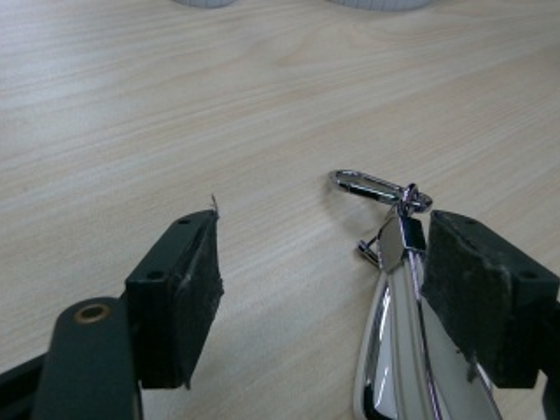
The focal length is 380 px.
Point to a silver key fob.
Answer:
(398,349)

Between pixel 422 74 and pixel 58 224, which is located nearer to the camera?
pixel 58 224

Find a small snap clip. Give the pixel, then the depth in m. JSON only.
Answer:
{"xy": [363, 184], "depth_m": 0.159}

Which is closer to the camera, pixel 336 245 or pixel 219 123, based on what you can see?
pixel 336 245

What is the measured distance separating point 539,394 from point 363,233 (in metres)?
0.079

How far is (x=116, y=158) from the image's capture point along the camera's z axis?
0.161 meters

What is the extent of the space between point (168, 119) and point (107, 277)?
8.1 centimetres

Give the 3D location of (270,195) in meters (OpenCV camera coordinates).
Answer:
(-0.004, -0.006, 0.162)

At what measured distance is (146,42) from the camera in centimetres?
21.1

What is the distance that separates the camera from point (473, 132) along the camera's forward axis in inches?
8.28

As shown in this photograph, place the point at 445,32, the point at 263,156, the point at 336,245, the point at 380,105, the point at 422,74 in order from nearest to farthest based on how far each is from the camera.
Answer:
1. the point at 336,245
2. the point at 263,156
3. the point at 380,105
4. the point at 422,74
5. the point at 445,32

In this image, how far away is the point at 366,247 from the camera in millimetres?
152

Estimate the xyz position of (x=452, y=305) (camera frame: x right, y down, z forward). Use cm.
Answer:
(3.9, 2.2, 8.4)

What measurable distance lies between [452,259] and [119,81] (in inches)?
6.87

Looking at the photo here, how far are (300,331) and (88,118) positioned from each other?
0.430 feet

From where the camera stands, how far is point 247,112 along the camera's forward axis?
0.190m

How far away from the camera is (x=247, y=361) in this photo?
0.399ft

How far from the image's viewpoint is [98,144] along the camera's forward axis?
0.164 metres

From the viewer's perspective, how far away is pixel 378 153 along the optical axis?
188 mm
